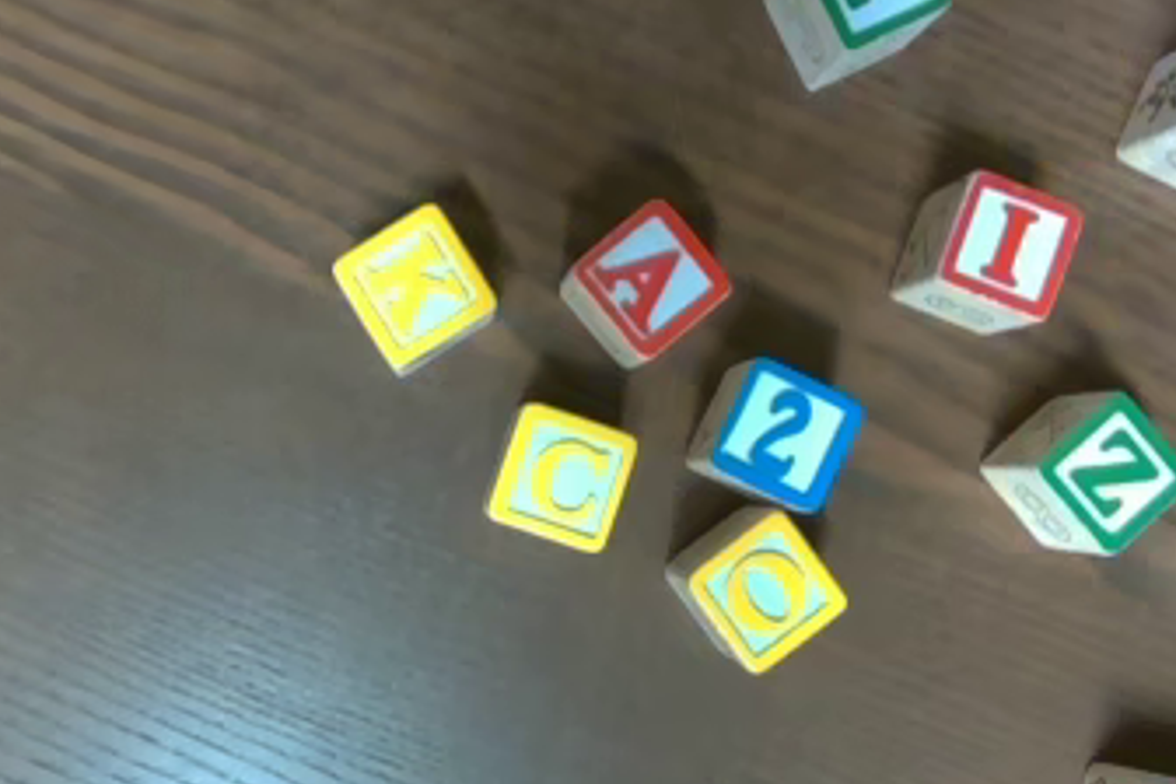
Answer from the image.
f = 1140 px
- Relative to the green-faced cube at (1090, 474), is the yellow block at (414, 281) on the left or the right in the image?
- left
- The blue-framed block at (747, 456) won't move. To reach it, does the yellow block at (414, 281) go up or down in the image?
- down
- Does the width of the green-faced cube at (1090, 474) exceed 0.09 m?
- no
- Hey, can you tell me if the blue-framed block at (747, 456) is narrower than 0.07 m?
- yes
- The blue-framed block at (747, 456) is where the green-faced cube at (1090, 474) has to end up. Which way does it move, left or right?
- left
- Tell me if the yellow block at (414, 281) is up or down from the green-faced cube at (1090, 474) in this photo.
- up
